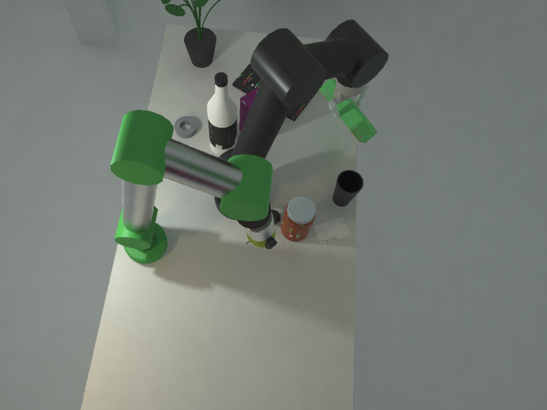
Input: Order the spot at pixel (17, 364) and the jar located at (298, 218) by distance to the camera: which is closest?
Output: The jar located at (298, 218) is nearer the lens.
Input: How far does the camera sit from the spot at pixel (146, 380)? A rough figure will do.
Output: That's 107 cm.
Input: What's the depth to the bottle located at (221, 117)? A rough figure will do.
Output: About 115 cm.
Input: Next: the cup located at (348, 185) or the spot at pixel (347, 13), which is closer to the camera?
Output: The cup located at (348, 185) is closer to the camera.
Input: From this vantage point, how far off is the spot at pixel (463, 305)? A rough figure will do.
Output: Somewhere near 210 cm.
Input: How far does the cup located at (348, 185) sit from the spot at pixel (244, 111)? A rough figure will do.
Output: Somewhere around 34 cm.
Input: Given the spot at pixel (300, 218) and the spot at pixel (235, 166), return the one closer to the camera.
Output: The spot at pixel (235, 166) is in front.
